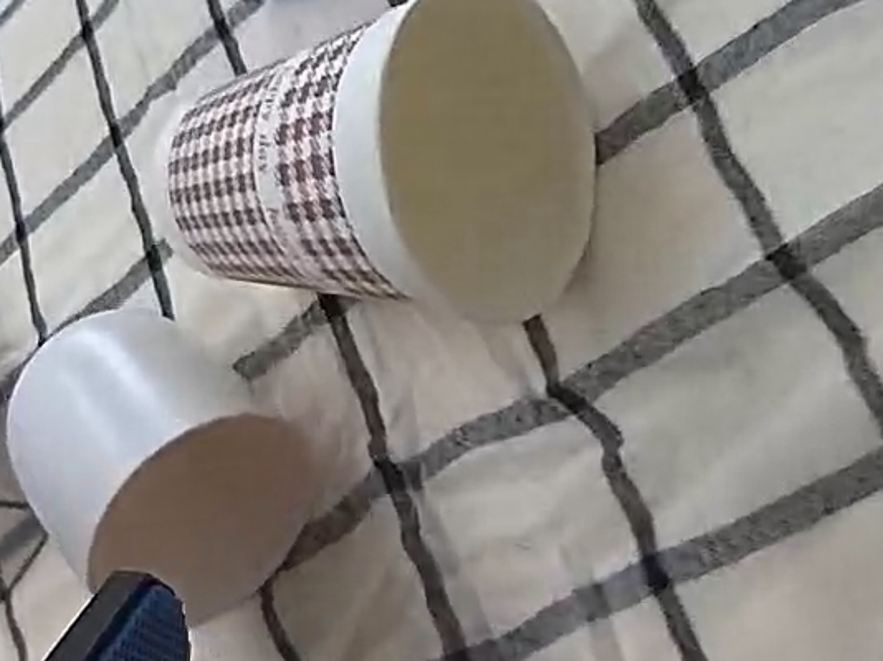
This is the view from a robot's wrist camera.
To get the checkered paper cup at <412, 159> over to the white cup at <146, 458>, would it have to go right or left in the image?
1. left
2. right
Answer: 1.
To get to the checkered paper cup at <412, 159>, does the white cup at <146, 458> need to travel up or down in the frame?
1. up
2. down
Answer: 1.
